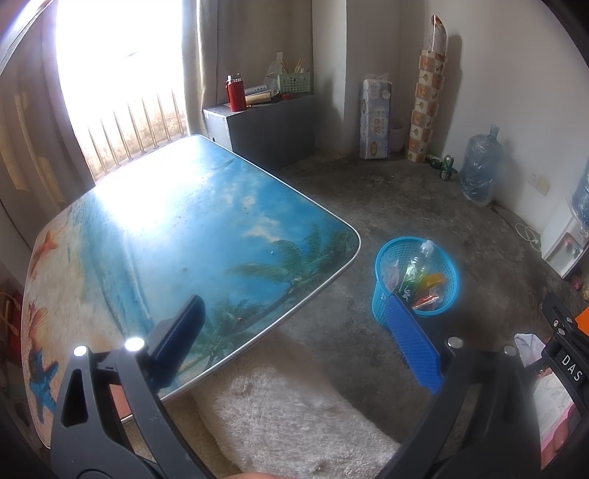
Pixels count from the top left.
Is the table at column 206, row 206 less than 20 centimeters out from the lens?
No.
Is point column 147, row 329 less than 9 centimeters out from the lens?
No.
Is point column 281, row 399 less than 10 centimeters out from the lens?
No.
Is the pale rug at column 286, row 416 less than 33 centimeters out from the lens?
Yes.
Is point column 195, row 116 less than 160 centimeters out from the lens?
Yes.
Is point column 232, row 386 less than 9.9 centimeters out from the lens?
No.
